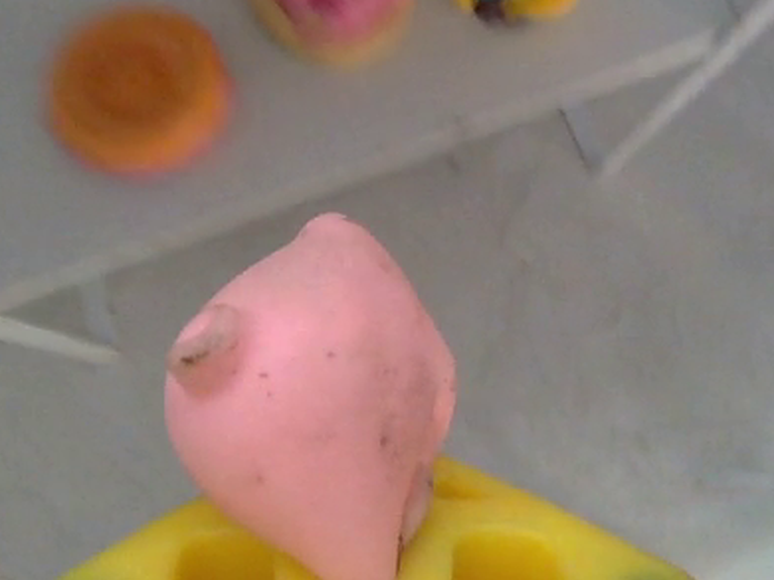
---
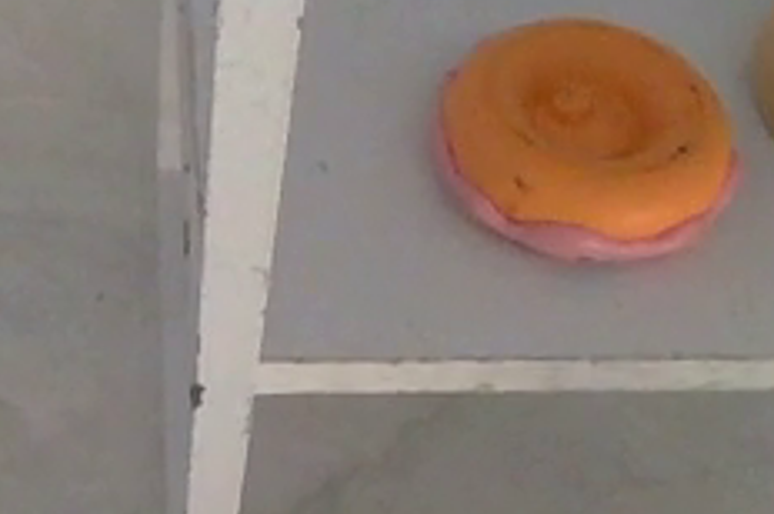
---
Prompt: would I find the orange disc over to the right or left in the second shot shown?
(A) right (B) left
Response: A

